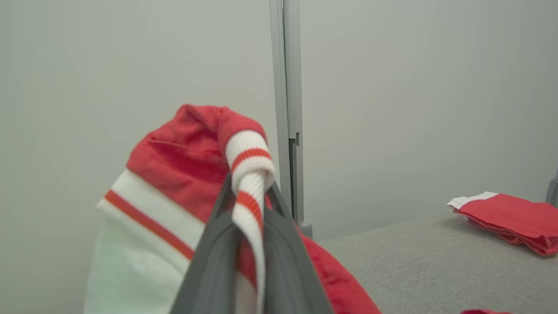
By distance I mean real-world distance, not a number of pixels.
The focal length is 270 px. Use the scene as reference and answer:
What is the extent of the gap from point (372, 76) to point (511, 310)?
0.55 meters

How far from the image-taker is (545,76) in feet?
2.98

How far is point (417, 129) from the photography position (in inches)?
31.52

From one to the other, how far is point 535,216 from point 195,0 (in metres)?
0.72

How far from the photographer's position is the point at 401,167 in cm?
81.8

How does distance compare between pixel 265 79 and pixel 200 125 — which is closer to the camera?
pixel 200 125

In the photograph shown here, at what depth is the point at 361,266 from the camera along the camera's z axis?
39.5 centimetres

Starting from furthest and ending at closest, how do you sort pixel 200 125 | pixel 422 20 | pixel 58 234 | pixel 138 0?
pixel 422 20 → pixel 58 234 → pixel 138 0 → pixel 200 125

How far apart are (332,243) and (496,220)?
0.845 feet

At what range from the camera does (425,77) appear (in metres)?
0.76

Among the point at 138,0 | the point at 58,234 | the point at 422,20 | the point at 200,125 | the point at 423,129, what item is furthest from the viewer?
the point at 423,129

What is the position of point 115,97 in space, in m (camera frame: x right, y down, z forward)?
(-0.340, -0.125, 0.534)

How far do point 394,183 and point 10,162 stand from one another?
95.4cm

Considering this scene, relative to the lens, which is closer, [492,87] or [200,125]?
[200,125]

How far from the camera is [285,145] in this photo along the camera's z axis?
2.266 ft

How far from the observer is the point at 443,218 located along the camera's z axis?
0.54 m

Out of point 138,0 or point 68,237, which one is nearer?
point 138,0

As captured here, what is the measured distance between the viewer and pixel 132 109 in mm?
551

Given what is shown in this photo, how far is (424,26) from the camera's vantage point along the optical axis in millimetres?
721

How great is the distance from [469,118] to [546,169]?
0.49 metres

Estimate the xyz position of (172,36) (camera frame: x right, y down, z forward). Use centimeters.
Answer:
(-22.0, -25.0, 54.2)

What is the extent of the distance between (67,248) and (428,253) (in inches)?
28.74

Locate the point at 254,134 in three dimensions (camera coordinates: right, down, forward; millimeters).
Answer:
(-7, -7, 80)
